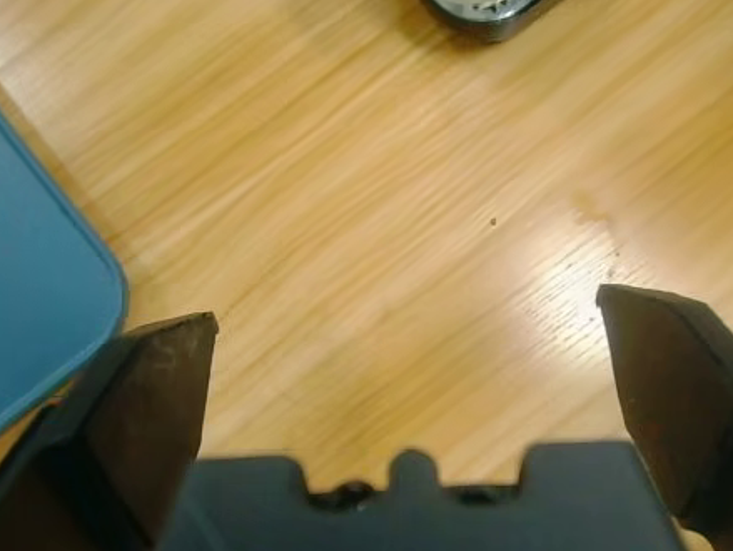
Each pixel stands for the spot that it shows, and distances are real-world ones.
how far between the spot at pixel x=186, y=413 and the spot at pixel x=558, y=276
19.7 centimetres
Find the depth of the spot at pixel x=262, y=383.
24.1 centimetres
Which is the more faraway one, the spot at pixel x=261, y=77 or the spot at pixel x=186, y=413?
The spot at pixel x=261, y=77
The spot at pixel x=439, y=15 is how far from the spot at pixel x=172, y=167?
14.6 centimetres
Estimate how far from the lens the spot at pixel x=172, y=167 is.
25.9 centimetres
How far away does the spot at pixel x=439, y=15 sit from the point where this was shot?
24.9 centimetres
